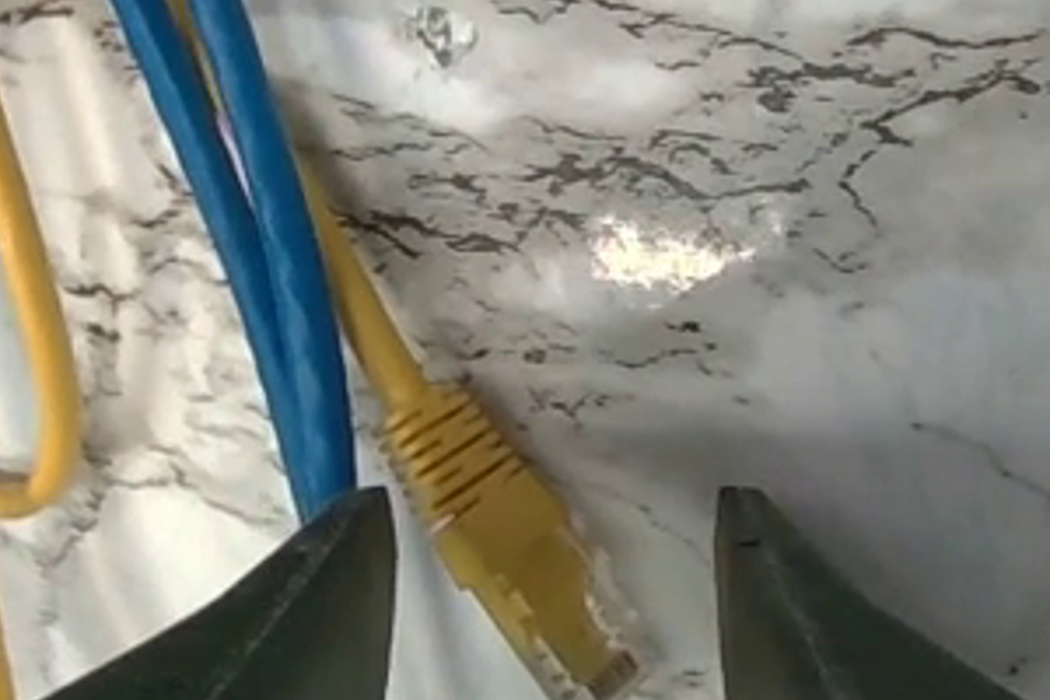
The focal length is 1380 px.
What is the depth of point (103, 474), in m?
0.218
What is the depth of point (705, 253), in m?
0.143
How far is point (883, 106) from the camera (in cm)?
12.7
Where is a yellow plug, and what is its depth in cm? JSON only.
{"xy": [509, 547], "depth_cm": 15.9}
